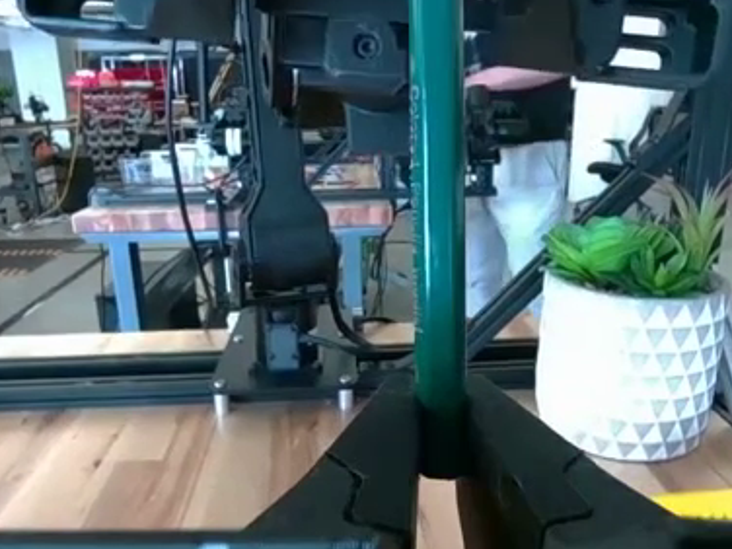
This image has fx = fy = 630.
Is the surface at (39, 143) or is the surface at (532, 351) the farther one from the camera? The surface at (39, 143).
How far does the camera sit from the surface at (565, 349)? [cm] Approximately 45.4 cm.
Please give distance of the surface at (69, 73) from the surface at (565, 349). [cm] Approximately 533.2 cm.
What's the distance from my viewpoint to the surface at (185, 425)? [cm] Approximately 51.8 cm.
